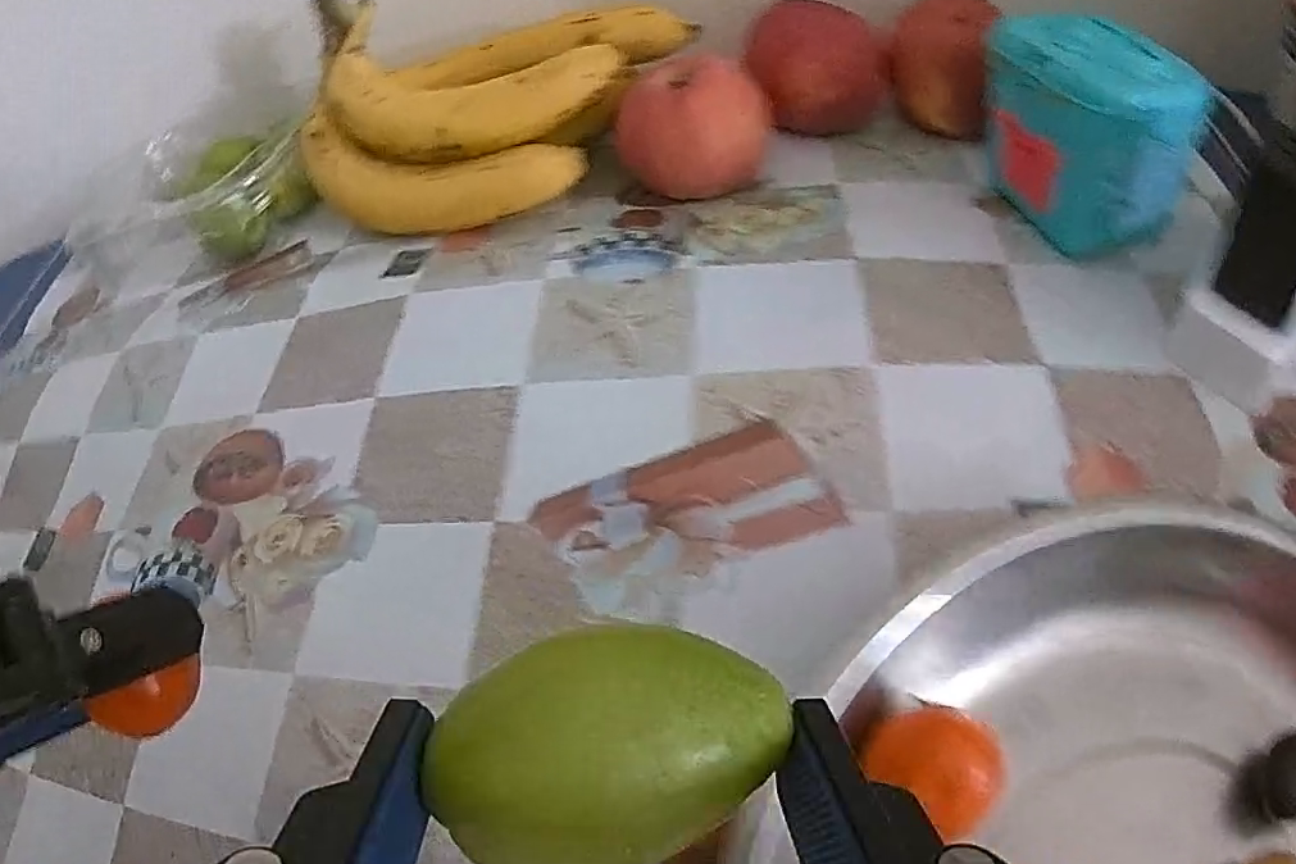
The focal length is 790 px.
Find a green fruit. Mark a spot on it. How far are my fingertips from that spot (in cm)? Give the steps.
Where the fingertips would meet: pixel (605, 733), depth ≈ 12.9 cm
Green fruit: pixel (599, 747), depth ≈ 10.3 cm
Forward = object depth − fingertip depth = 10.3 − 12.9 = -2.6 cm
Right of the fingertips ≈ -0.1 cm
Down from the fingertips ≈ -0.5 cm
Total distance = √(forward² + right² + down²) = √((-2.6)² + (-0.1)² + (-0.5)²) = 2.6 cm
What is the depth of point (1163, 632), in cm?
18.9
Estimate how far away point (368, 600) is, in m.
0.27
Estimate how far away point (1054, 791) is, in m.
0.18
